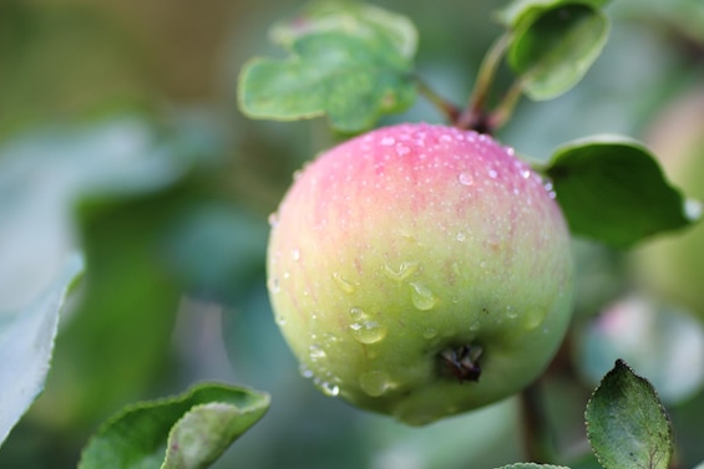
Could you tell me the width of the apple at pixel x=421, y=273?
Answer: 0.062 m.
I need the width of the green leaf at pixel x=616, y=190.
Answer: 0.024 m.
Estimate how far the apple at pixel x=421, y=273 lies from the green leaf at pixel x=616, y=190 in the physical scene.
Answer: 0.069 m.
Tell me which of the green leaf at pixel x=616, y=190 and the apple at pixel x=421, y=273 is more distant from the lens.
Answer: The green leaf.
